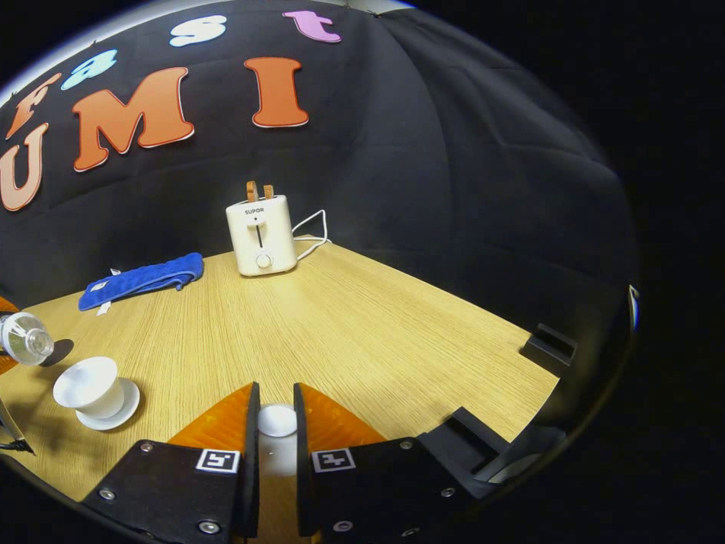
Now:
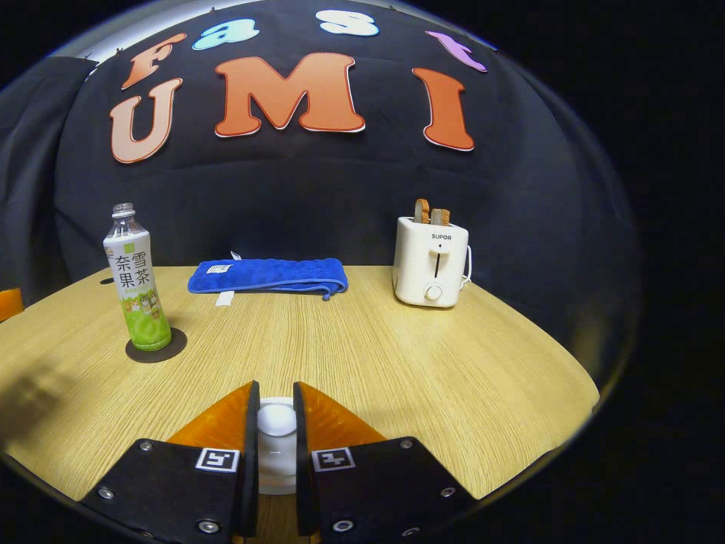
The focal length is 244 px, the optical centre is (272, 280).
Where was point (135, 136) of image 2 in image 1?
[17, 184]
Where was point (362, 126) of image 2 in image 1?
[192, 131]
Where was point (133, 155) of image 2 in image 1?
[18, 202]
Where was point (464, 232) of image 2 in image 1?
[281, 200]
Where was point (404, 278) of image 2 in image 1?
[237, 254]
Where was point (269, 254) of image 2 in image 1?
[141, 263]
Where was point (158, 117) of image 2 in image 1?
[32, 163]
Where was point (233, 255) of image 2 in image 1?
[112, 272]
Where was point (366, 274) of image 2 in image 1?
[225, 260]
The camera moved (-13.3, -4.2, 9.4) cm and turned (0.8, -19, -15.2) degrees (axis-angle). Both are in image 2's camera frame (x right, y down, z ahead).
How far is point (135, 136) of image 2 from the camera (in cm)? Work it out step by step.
Same point in image 1: (17, 184)
Lens distortion: too large to triangulate
Estimated depth: about 51.7 cm
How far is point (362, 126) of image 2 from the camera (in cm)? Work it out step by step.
Same point in image 1: (192, 131)
Lens distortion: too large to triangulate
Estimated depth: about 46.2 cm
